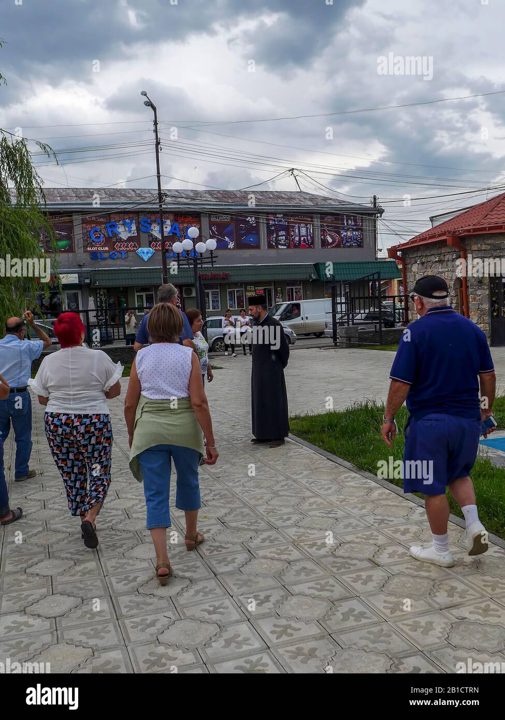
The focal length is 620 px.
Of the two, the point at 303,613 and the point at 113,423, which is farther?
the point at 113,423

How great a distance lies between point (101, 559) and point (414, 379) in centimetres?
256

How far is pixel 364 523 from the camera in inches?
196

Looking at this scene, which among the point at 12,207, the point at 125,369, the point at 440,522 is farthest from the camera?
the point at 125,369

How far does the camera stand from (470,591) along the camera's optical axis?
3.71 m

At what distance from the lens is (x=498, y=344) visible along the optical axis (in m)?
19.5

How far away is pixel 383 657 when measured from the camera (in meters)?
3.05

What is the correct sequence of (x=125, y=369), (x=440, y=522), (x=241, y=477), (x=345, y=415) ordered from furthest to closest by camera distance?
1. (x=125, y=369)
2. (x=345, y=415)
3. (x=241, y=477)
4. (x=440, y=522)

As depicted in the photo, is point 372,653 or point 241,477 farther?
point 241,477

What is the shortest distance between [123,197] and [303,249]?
11.6 meters

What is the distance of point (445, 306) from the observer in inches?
158

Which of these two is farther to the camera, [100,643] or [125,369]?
[125,369]

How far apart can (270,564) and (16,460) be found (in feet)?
11.6

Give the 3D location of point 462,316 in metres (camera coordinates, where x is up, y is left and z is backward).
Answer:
(0.28, -1.38, -4.08)

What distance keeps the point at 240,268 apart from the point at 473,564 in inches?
1315

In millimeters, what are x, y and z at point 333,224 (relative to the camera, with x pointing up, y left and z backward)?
(8840, -5254, -40281)

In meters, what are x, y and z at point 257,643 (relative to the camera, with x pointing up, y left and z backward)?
(-1.48, -0.02, -3.23)

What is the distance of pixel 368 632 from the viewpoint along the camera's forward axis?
3.29 metres

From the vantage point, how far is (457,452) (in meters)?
3.96

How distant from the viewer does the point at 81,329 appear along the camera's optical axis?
15.8 feet

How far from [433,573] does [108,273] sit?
105 ft

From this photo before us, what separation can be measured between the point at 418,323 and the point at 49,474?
185 inches

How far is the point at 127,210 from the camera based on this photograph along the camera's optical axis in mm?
35531
